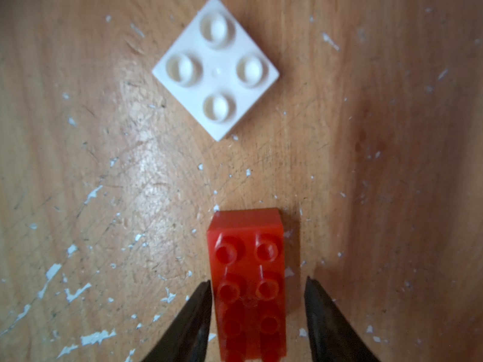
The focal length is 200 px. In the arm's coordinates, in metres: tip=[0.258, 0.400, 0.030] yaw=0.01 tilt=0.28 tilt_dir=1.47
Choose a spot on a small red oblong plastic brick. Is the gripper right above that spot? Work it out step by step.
Small red oblong plastic brick: pixel (246, 247)
Going straight down, the gripper lands at: (260, 291)
Offset right in the picture ≈ -0.006 m
Offset up in the picture ≈ 0.025 m
Picture right, in the arm's axes = (cos(yaw), sin(yaw)) = (cos(0.01), sin(0.01)) = (1.000, 0.010)
Picture up, in the arm's axes = (-sin(yaw), cos(yaw)) = (-0.010, 1.000)
Move = offset right × picture right + offset up × picture up = -0.006 × (1.000, 0.010) + 0.025 × (-0.010, 1.000) = (-0.006, 0.025) m
Goal = tip + move = (0.258, 0.400) + (-0.006, 0.025) = (0.252, 0.425) m
Distance to move = √((-0.006)² + 0.025²) = 0.026 m
Lined up (within 0.02 m)? 0.026 ≥ 0.02, so no
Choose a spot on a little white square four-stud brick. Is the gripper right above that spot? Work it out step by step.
Little white square four-stud brick: pixel (216, 68)
Going straight down, the gripper lands at: (260, 291)
Offset right in the picture ≈ -0.016 m
Offset up in the picture ≈ 0.089 m
Picture right, in the arm's axes = (cos(yaw), sin(yaw)) = (cos(0.01), sin(0.01)) = (1.000, 0.010)
Picture up, in the arm's axes = (-sin(yaw), cos(yaw)) = (-0.010, 1.000)
Move = offset right × picture right + offset up × picture up = -0.016 × (1.000, 0.010) + 0.089 × (-0.010, 1.000) = (-0.017, 0.089) m
Goal = tip + move = (0.258, 0.400) + (-0.017, 0.089) = (0.241, 0.489) m
Distance to move = √((-0.017)² + 0.089²) = 0.091 m
Lined up (within 0.02 m)? 0.091 ≥ 0.02, so no
